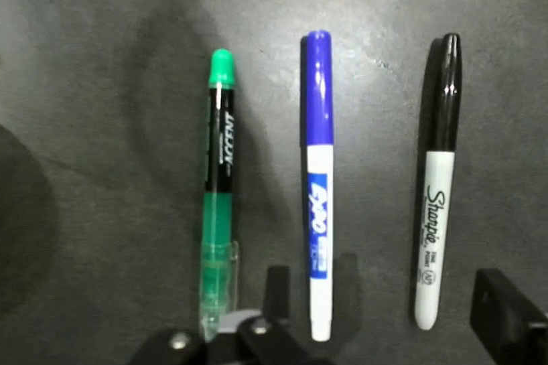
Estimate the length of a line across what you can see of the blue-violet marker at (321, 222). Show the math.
True size ≈ 13.5 cm
Edge pixels: (317, 31), (324, 341)
Size in pixels = √((324 - 317)² + (341 - 31)²) = 310 px
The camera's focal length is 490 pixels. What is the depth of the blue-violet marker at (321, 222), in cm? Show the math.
Depth = focal length × true size / size in pixels = 490 × 13.5 / 310 = 21.3 cm
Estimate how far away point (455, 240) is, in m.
0.241
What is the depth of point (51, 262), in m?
0.204
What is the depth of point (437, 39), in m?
0.219
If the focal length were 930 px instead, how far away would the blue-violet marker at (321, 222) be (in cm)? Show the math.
Depth = focal length × true size / size in pixels = 930 × 13.5 / 310 = 40.5 cm
